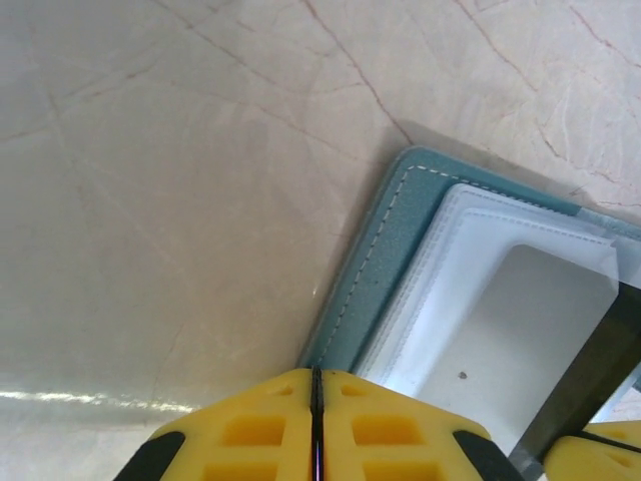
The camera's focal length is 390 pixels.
Work out how far the point at (219, 294) is from the camera's viewpoint. Answer in cm. Digits only.

7.7

Which would the camera see as farther away: the point at (307, 314) or the point at (584, 355)?

point at (584, 355)

i need the depth for the point at (160, 133)
Answer in cm. Digits only.

6.0

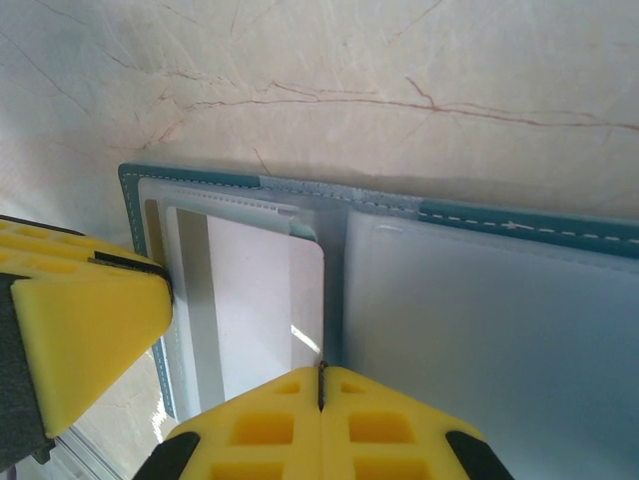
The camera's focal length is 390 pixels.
Work out how far the point at (154, 405) is from the camera's viewpoint. Answer in cm. Digits only.

18.3

Which would the camera see as farther away: the point at (81, 164) or the point at (274, 408)?

point at (81, 164)

i need the depth for the point at (273, 386)
Answer in cm. Digits only.

7.9

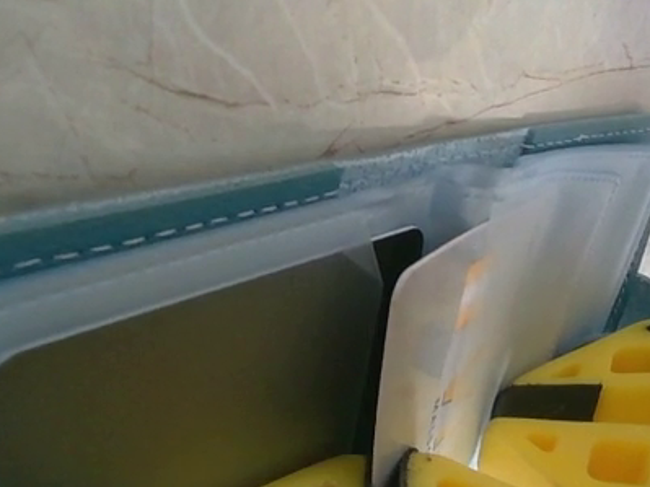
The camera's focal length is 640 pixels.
Work out how far the point at (546, 188) is from the camera's viewpoint. Answer in cm. Digits only.

10.7

Which would the camera see as farther away: the point at (152, 137) or the point at (318, 443)?

point at (318, 443)

i need the depth for the point at (408, 277)
Answer in cm. Digits only.

8.0

